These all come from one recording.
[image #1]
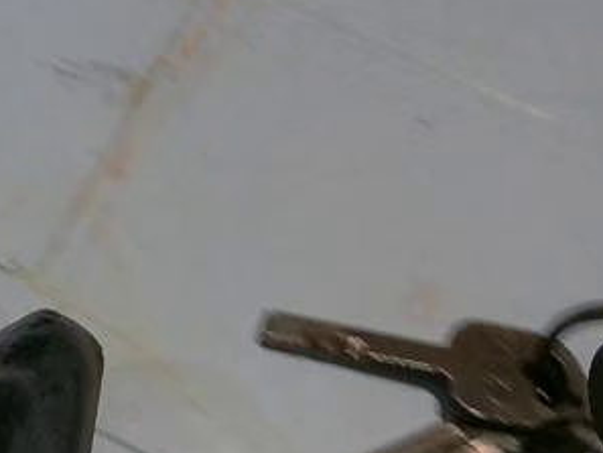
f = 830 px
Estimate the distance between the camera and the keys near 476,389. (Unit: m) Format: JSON {"result_m": 0.125}
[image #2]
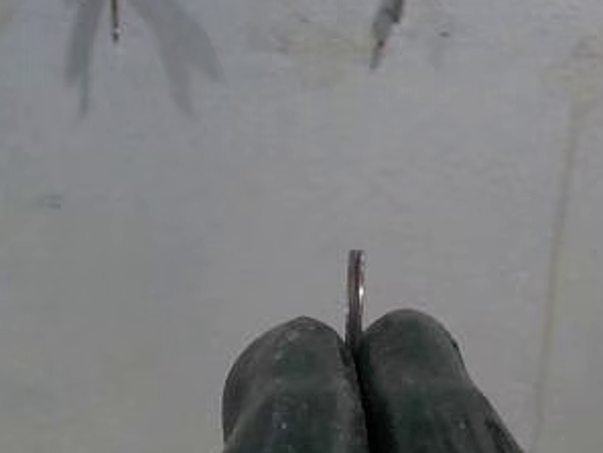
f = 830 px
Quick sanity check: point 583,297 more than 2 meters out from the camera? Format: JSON {"result": false}
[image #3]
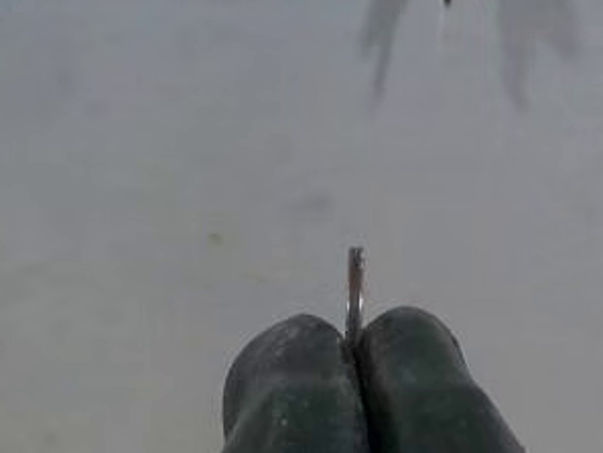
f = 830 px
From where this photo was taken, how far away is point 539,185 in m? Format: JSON {"result_m": 0.560}
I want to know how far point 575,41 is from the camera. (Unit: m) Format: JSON {"result_m": 0.521}
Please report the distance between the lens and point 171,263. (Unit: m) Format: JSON {"result_m": 0.615}
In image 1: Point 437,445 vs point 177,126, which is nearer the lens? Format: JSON {"result": "point 437,445"}
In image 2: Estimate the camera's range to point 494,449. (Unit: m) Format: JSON {"result_m": 0.068}
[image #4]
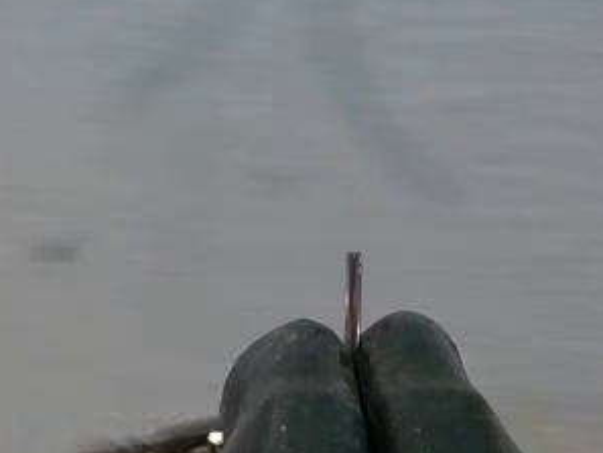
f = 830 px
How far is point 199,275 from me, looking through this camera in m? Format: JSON {"result_m": 0.234}
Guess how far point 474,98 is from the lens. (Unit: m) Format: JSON {"result_m": 0.175}
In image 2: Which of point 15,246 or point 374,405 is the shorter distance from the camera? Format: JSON {"result": "point 374,405"}
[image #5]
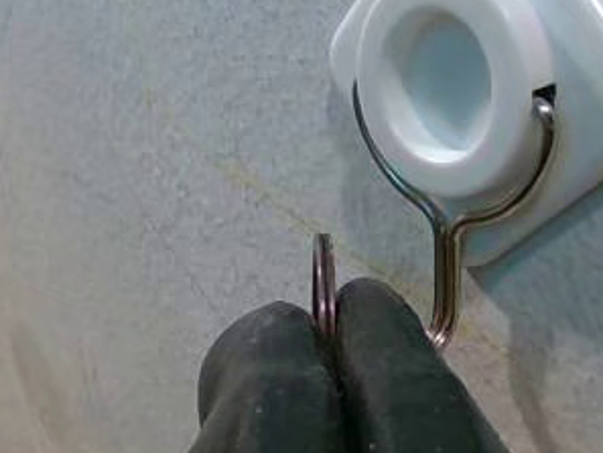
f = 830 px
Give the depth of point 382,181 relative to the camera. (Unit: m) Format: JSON {"result_m": 0.136}
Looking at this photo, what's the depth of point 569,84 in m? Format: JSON {"result_m": 0.099}
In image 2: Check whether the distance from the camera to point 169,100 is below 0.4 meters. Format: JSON {"result": false}
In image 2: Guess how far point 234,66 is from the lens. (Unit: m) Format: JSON {"result_m": 0.719}
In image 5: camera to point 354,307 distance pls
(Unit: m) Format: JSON {"result_m": 0.114}
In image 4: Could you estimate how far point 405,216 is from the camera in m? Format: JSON {"result_m": 0.191}
